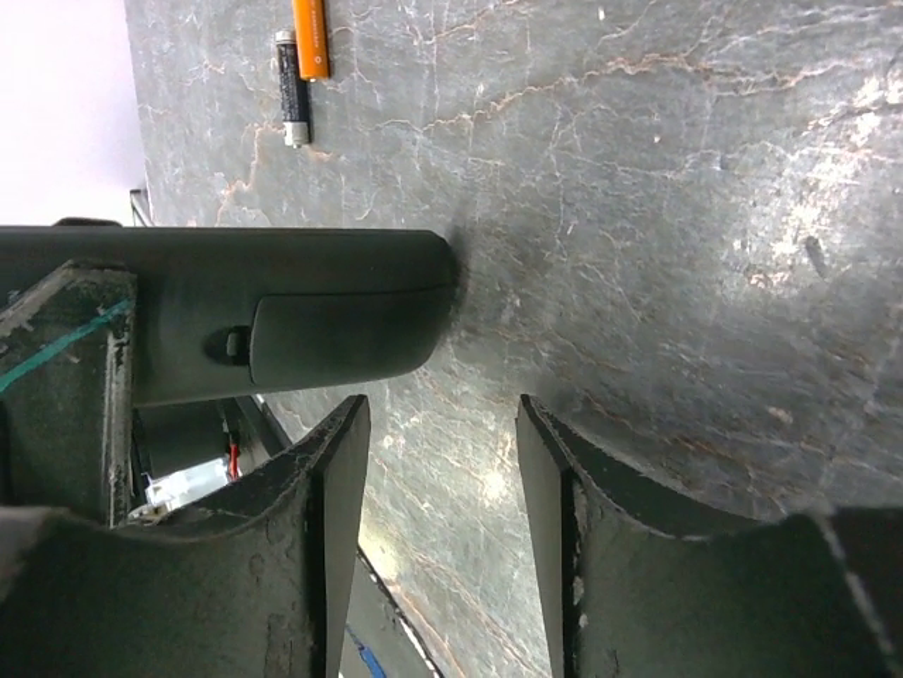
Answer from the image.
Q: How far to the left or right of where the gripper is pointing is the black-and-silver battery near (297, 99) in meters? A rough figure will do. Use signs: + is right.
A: -0.06
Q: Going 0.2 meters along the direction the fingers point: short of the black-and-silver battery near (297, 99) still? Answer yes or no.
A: No
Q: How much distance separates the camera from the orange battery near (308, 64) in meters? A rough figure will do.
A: 0.20
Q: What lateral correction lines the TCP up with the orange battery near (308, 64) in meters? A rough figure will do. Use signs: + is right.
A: -0.05
